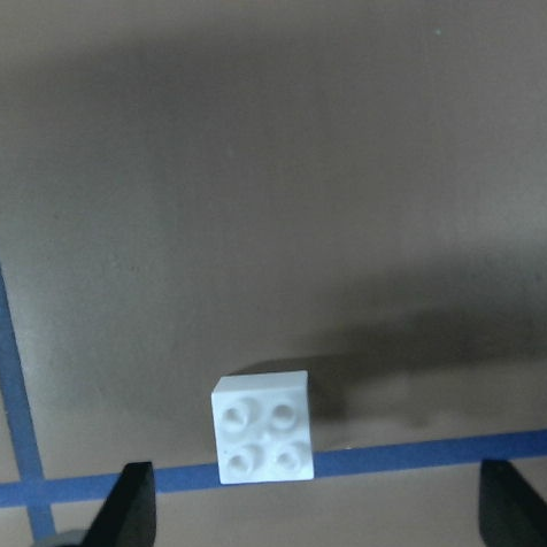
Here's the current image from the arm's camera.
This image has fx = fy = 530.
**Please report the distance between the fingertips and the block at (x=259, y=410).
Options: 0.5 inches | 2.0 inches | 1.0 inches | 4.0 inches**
1.0 inches

